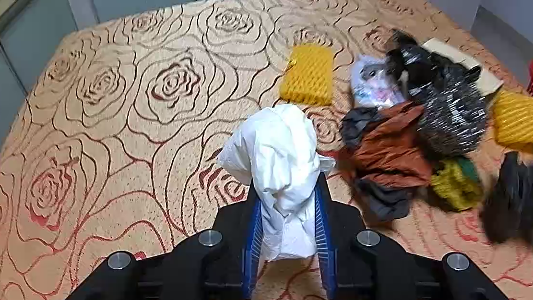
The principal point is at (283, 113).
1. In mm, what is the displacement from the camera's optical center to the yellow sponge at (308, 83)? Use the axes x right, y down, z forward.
(21, -25, 273)
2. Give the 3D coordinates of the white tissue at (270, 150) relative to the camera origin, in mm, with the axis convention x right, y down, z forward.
(-5, 14, 104)
